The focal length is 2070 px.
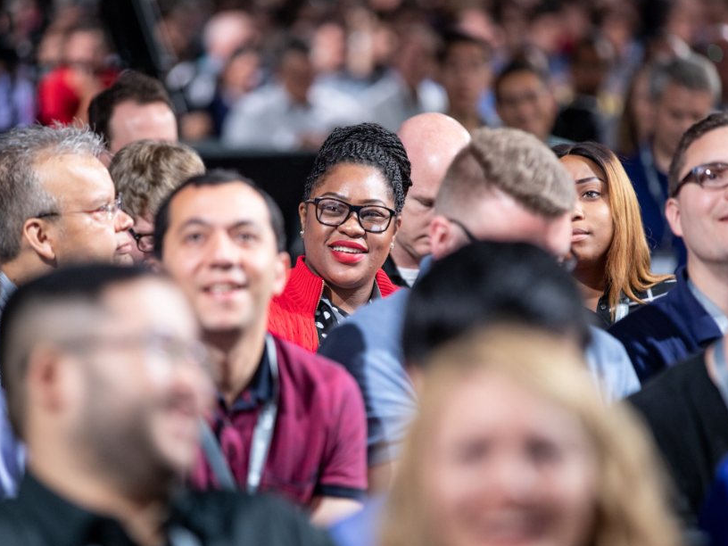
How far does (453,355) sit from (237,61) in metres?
14.7

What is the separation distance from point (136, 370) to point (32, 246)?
353cm

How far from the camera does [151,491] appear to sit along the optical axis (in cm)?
309

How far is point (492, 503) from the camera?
2.73m

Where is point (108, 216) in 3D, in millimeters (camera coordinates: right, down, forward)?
(-819, -182, 6638)

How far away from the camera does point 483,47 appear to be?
12.9m

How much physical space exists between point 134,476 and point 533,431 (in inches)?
25.3

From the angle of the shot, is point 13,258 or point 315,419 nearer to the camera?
point 315,419

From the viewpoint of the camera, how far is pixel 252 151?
484 inches

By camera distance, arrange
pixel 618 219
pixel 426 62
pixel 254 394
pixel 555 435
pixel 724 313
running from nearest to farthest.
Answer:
pixel 555 435 → pixel 254 394 → pixel 724 313 → pixel 618 219 → pixel 426 62

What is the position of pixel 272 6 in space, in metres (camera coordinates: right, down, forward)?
(-0.93, -2.71, 21.11)

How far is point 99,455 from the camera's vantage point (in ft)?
9.89

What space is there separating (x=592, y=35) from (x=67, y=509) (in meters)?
16.2

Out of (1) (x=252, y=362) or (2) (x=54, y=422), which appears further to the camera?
(1) (x=252, y=362)

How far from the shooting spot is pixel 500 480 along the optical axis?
8.87 ft

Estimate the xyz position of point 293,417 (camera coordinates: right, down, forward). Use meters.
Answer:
(-0.16, 0.32, 4.62)

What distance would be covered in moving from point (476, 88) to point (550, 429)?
31.3 ft

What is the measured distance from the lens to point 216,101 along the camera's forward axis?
17.1 meters

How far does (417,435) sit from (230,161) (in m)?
8.74

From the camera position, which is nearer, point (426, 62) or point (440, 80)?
point (440, 80)

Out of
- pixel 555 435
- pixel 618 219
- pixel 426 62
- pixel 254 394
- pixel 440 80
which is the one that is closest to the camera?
pixel 555 435

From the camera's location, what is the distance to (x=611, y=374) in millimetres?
4908

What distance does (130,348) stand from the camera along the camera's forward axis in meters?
3.06
